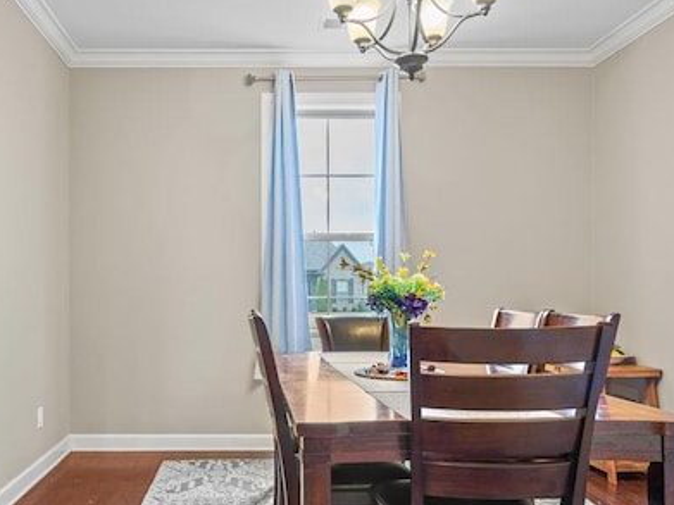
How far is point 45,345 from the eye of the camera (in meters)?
3.71

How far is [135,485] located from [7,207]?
5.48ft

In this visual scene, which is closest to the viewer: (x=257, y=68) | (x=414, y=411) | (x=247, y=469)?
(x=414, y=411)

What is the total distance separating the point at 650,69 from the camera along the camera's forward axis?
4186 mm

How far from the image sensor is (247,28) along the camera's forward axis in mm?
4044

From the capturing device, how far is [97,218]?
168 inches

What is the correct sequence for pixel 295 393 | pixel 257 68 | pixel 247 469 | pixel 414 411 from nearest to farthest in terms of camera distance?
pixel 414 411
pixel 295 393
pixel 247 469
pixel 257 68

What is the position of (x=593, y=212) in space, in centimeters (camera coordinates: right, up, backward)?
(174, 26, -471)

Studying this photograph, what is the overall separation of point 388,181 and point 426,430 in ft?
9.77

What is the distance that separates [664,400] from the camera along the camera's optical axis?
394 cm

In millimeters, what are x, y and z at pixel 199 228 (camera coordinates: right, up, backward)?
(-959, 167, -4357)

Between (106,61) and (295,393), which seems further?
(106,61)

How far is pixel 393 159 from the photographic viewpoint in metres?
4.44

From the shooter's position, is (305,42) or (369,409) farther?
(305,42)

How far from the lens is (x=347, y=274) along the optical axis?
462 centimetres

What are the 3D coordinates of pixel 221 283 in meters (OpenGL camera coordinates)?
(-0.80, -0.22, -4.36)

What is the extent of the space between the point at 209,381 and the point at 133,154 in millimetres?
1662

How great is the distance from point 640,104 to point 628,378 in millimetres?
1674

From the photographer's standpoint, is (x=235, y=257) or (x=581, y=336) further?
(x=235, y=257)

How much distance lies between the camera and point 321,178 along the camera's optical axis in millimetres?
4636

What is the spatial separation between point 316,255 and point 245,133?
0.99 metres

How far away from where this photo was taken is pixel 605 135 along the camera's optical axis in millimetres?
4626

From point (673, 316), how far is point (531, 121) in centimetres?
161
